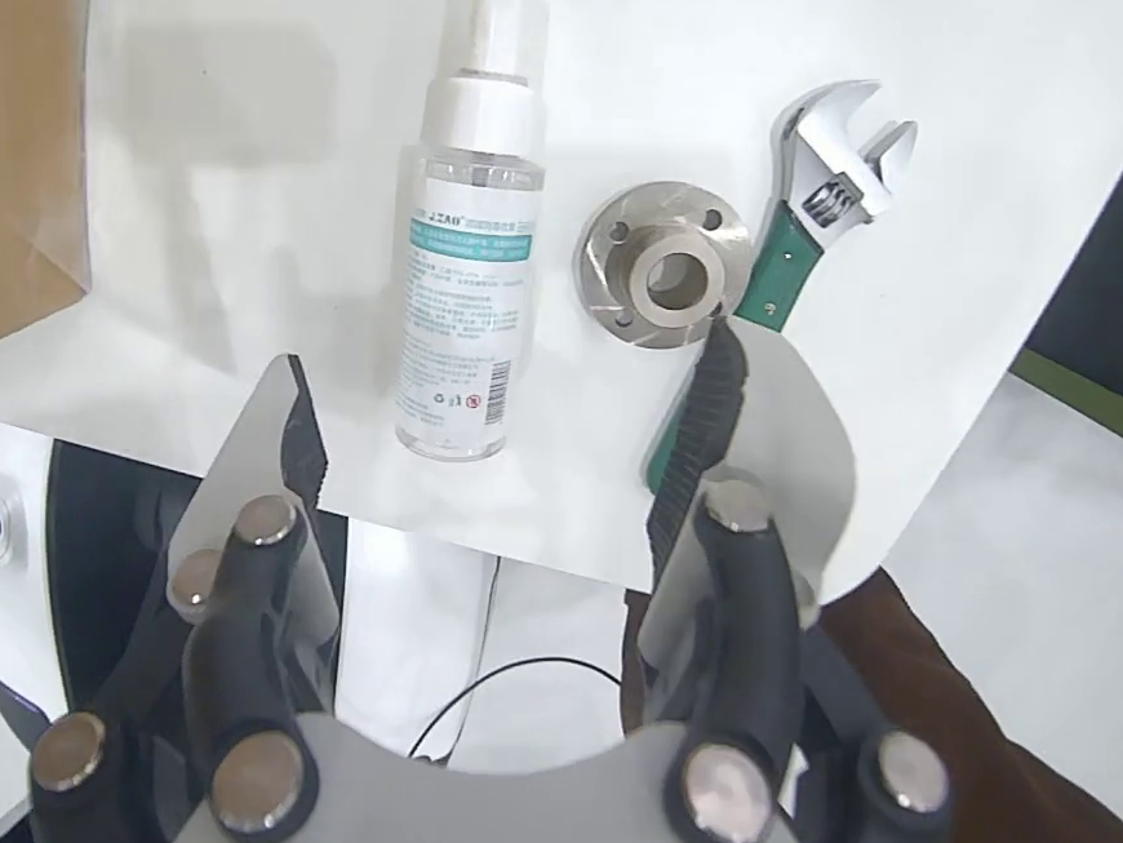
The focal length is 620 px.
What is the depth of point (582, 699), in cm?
114.4
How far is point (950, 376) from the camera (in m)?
0.221
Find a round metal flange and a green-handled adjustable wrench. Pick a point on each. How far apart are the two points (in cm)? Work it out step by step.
Round metal flange: at (664, 257), depth: about 19.3 cm
Green-handled adjustable wrench: at (830, 186), depth: about 19.3 cm
Difference in the image plane: about 5.9 cm
Depth difference = 19.3 - 19.3 = 0.0 cm
Distance = sqrt(difference in the image plane^2 + depth difference^2) = sqrt(5.9^2 + 0.0^2) = 5.9 cm
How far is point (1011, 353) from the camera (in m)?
0.217
